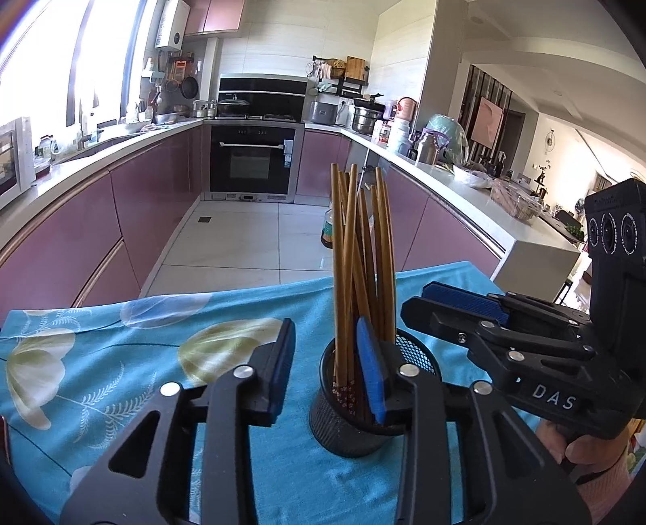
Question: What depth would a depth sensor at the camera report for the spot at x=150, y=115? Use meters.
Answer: 1.39 metres

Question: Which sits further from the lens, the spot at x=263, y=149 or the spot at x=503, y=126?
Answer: the spot at x=503, y=126

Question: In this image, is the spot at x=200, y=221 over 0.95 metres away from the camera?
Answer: yes

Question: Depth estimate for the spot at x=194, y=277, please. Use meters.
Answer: 1.32 metres

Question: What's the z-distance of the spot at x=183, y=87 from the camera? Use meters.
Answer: 1.72 metres

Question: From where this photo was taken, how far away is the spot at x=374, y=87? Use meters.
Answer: 2.02 metres

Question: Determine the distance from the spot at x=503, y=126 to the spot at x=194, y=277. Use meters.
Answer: 4.48 metres

